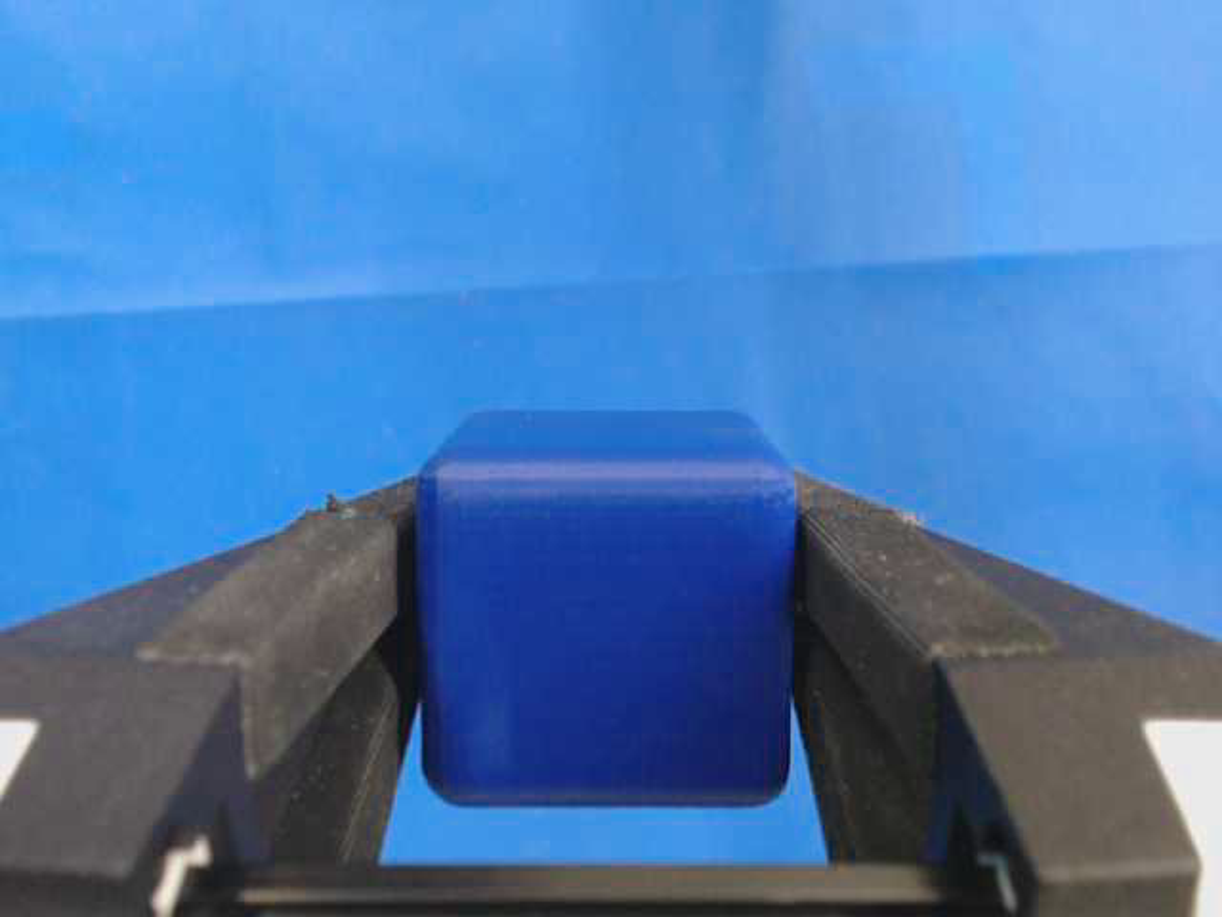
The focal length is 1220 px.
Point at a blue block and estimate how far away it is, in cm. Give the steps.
Location: (604, 604)
Edges: (419, 608), (791, 608)
Span in pixels = 791 - 419 = 372 px
Real span: about 4.1 cm
Depth = focal length * real span / span in pixels = 1220 * 4.1 / 372 = 13.4 cm
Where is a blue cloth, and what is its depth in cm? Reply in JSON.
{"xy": [613, 190], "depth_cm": 36.3}
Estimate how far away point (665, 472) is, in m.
0.134
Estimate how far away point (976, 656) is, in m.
0.093
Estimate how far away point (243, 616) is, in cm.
10.4
